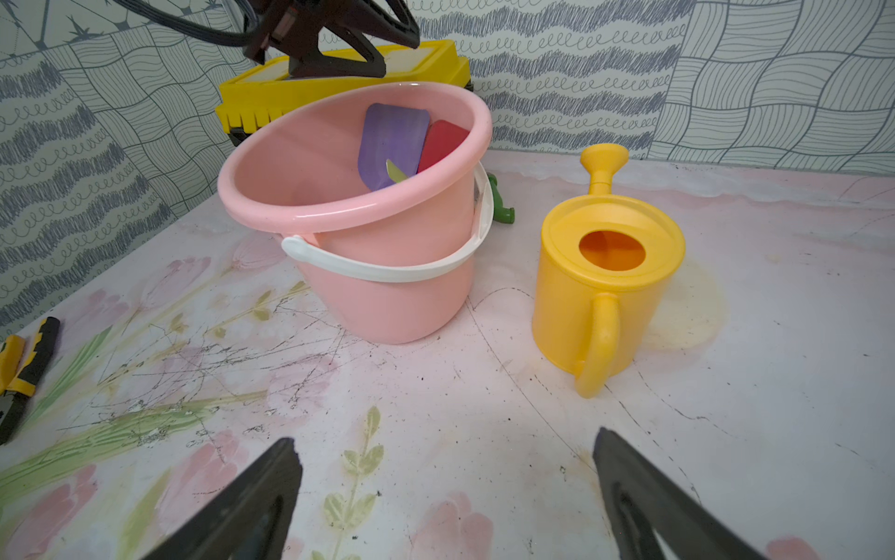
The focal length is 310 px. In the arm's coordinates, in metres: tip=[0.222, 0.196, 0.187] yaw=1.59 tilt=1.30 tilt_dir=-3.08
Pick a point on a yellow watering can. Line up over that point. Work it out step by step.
Yellow watering can: at (605, 281)
Where the gripper would land: (479, 557)
Gap right in the picture ≈ 0.096 m
Gap up in the picture ≈ 0.111 m
Picture right, in the arm's axes = (cos(yaw), sin(yaw)) = (cos(1.59), sin(1.59)) = (-0.019, 1.000)
Picture up, in the arm's axes = (-sin(yaw), cos(yaw)) = (-1.000, -0.019)
Move = gap right * picture right + gap up * picture up = 0.096 * (-0.019, 1.000) + 0.111 * (-1.000, -0.019) = (-0.113, 0.094) m
Target = tip + move = (0.222, 0.196) + (-0.113, 0.094) = (0.109, 0.290) m
Distance to move = sqrt((-0.113)^2 + 0.094^2) = 0.147 m
Lined up already (within 0.02 m)? 0.147 >= 0.02, so no
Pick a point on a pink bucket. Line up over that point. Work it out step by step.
Pink bucket: at (339, 213)
Where the gripper would land: (479, 557)
Gap right in the picture ≈ -0.061 m
Gap up in the picture ≈ 0.118 m
Picture right, in the arm's axes = (cos(yaw), sin(yaw)) = (cos(1.59), sin(1.59)) = (-0.019, 1.000)
Picture up, in the arm's axes = (-sin(yaw), cos(yaw)) = (-1.000, -0.019)
Move = gap right * picture right + gap up * picture up = -0.061 * (-0.019, 1.000) + 0.118 * (-1.000, -0.019) = (-0.117, -0.063) m
Target = tip + move = (0.222, 0.196) + (-0.117, -0.063) = (0.105, 0.133) m
Distance to move = sqrt((-0.117)^2 + (-0.063)^2) = 0.133 m
Lined up already (within 0.02 m)? 0.133 >= 0.02, so no
